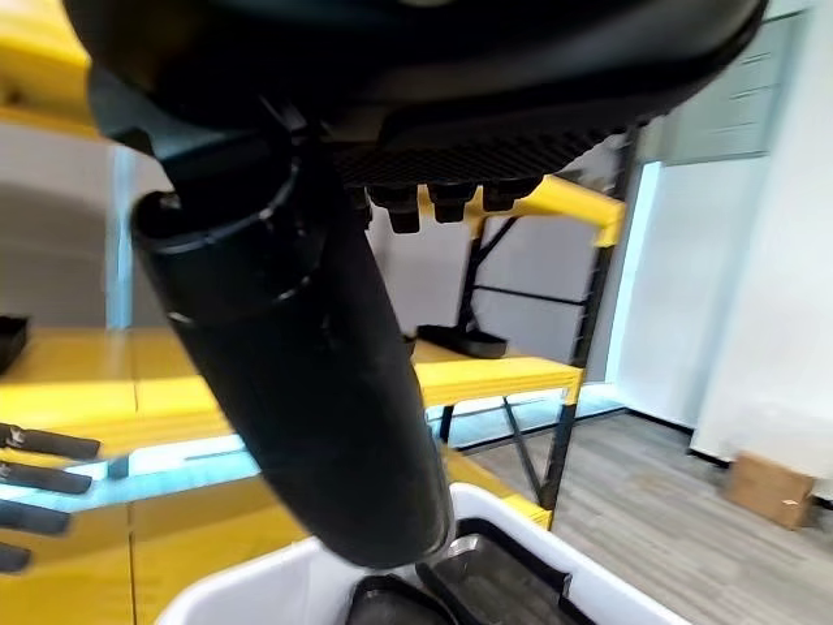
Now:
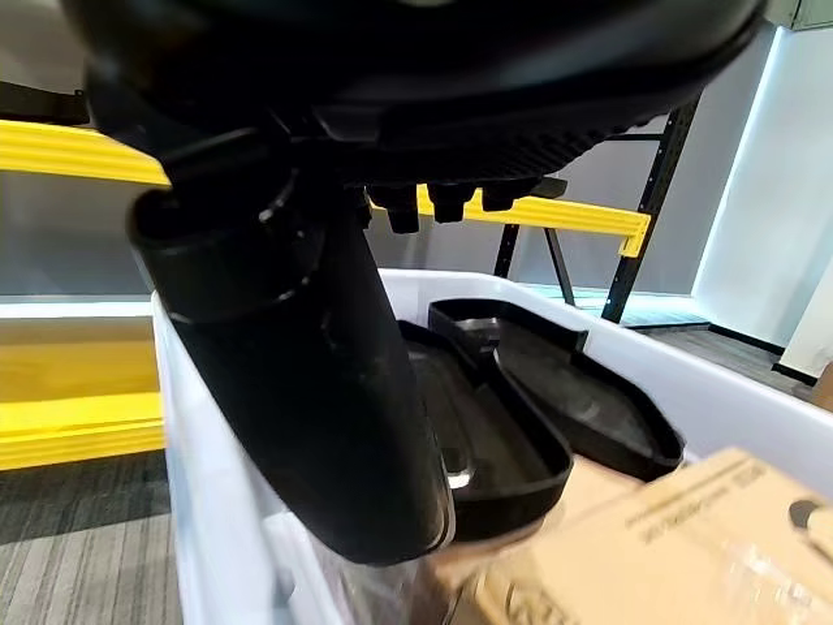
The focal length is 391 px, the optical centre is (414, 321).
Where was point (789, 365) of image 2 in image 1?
[700, 450]
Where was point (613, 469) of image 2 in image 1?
out of view
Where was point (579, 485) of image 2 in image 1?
out of view
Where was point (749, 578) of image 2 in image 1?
out of view
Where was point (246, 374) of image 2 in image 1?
on the gripper
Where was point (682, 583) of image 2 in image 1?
out of view
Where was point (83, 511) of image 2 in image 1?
out of view
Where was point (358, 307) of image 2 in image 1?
on the gripper
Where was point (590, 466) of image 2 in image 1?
out of view
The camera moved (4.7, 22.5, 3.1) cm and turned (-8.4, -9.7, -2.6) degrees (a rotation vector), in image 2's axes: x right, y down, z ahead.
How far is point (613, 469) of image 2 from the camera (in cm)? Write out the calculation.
Match in image 1: out of view, so can't triangulate
Estimated depth ≈ 28.6 cm
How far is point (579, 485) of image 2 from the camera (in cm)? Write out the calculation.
Match in image 1: out of view, so can't triangulate
Estimated depth ≈ 26.6 cm
